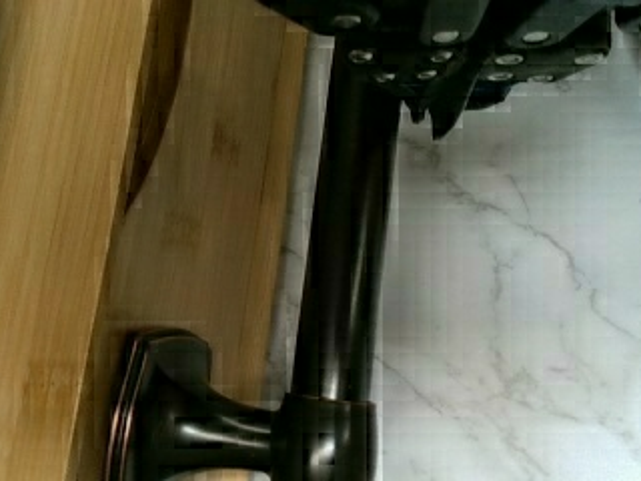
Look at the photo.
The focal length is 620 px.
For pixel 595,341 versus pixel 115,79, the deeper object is pixel 595,341.
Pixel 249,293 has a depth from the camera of 0.220 m.
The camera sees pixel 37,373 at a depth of 0.126 m.
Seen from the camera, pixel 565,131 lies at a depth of 0.238 m.
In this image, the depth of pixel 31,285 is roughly 0.129 m.
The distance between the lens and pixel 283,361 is 0.236 m.
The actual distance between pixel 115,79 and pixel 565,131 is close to 0.173 m.
